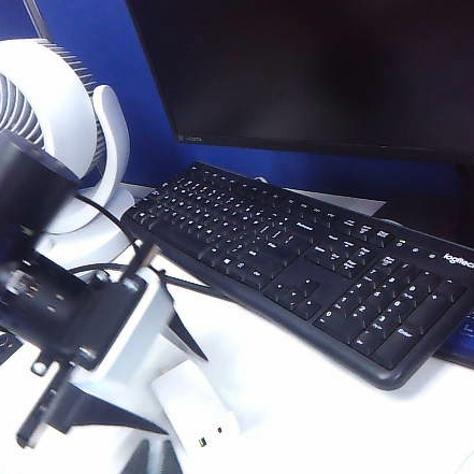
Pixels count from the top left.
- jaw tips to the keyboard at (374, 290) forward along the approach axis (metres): 0.288
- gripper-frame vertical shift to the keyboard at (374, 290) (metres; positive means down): 0.166
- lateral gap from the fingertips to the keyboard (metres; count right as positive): 0.154
